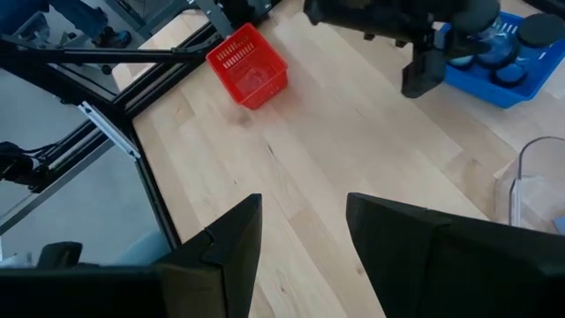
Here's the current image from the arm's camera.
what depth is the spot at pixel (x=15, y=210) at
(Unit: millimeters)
around 1863 mm

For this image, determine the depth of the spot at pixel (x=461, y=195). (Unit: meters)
around 0.41 m

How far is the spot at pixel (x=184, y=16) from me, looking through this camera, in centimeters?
around 72 cm

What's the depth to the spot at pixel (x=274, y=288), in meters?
around 0.45 m

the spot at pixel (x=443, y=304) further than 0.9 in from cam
yes

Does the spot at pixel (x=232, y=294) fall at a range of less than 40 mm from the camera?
no

